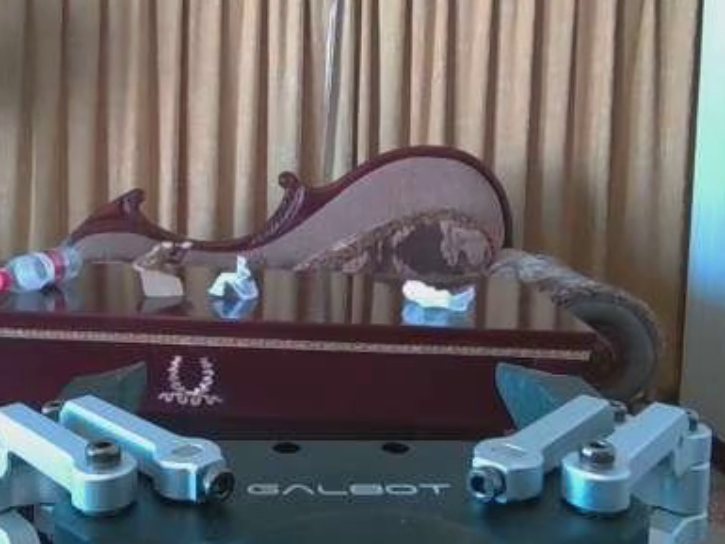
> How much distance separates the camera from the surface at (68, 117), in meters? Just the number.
3.108
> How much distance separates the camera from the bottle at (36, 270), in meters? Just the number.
1.190
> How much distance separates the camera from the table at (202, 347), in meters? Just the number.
1.103
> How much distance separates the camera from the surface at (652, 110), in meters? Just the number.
3.275
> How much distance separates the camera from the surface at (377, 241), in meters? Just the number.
2.462
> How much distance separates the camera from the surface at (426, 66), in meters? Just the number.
3.200
